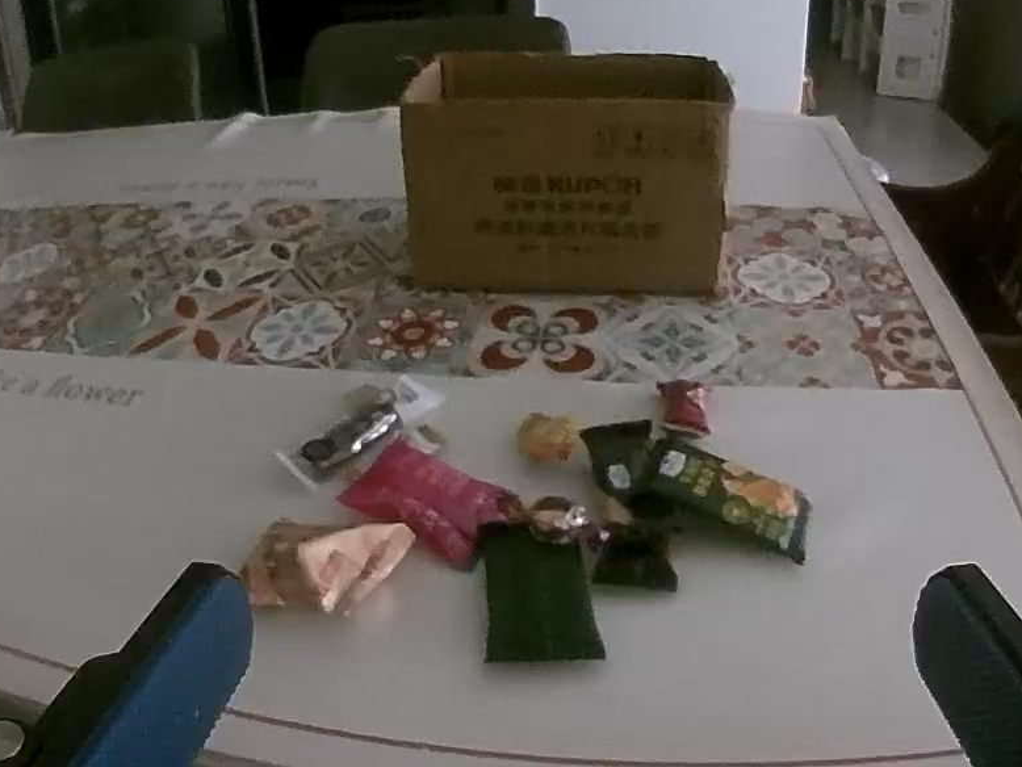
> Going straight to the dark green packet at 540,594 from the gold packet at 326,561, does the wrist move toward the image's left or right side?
right
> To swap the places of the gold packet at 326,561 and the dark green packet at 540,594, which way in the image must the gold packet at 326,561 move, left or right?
right
